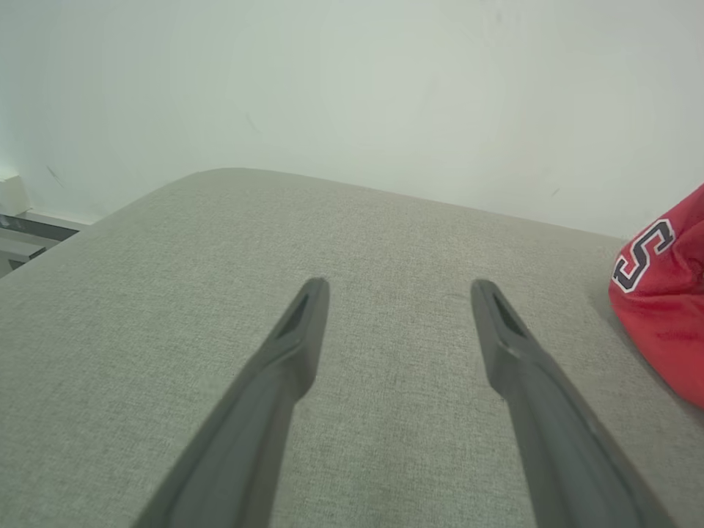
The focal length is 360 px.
Estimate the camera's range to the spot at pixel (409, 159). Report lengths in inches.
25.4 inches

Give me the depth of the spot at pixel (500, 324). Report lengths in inches.
3.3 inches

When you look at this photo, can you tell me which of the two, the spot at pixel (134, 170) or the spot at pixel (631, 397), is positioned farther away from the camera that took it?
the spot at pixel (134, 170)

Which of these is closer to the viewer: the spot at pixel (596, 32) or the spot at pixel (681, 397)?
the spot at pixel (681, 397)

